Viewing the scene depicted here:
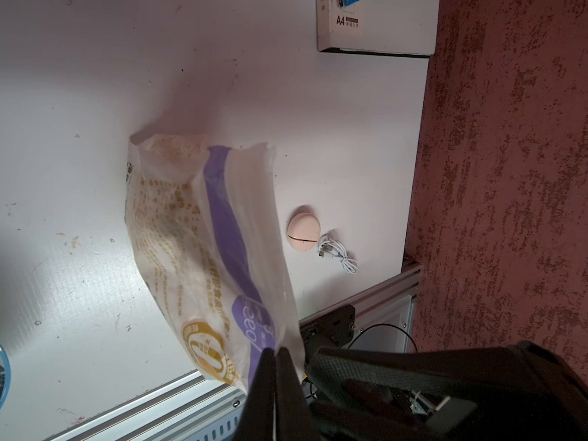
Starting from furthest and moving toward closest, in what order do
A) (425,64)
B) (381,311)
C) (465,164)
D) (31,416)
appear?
1. (381,311)
2. (465,164)
3. (425,64)
4. (31,416)

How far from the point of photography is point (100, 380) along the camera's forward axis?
0.239 metres

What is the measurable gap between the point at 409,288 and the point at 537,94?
1.218 feet

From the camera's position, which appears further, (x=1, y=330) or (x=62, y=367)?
(x=62, y=367)

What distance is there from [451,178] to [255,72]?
41.5 cm

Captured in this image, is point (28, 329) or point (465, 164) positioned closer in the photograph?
point (28, 329)

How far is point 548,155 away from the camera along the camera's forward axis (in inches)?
15.18

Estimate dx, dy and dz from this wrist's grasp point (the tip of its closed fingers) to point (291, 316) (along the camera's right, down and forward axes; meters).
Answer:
(0.006, -0.014, 0.006)

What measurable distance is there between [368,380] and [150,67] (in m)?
0.262

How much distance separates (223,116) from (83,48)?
118 mm

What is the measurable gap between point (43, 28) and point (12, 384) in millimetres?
275

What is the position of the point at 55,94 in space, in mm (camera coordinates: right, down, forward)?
(-182, -90, 174)

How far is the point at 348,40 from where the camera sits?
0.980ft

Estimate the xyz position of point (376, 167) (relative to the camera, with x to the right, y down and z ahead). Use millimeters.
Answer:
(131, -79, 410)

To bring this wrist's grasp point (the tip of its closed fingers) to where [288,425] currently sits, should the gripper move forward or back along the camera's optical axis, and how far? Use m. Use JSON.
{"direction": "back", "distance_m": 0.035}

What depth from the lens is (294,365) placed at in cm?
9.8

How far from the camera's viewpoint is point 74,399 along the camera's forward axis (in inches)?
9.00

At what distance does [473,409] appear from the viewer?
3.93 inches

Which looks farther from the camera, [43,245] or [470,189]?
[470,189]

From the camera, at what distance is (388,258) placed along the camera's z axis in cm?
49.2

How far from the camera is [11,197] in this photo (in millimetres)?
172

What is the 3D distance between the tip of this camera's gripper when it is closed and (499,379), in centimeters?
8.2

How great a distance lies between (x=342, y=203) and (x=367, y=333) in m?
0.279

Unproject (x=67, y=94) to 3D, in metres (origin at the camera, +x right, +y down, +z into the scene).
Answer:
(-0.176, -0.092, 0.178)

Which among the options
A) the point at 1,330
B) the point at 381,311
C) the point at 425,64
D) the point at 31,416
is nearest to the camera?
the point at 1,330

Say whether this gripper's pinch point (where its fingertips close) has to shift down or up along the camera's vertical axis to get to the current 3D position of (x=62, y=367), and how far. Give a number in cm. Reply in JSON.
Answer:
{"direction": "down", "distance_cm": 8.0}

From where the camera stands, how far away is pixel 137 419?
0.272 m
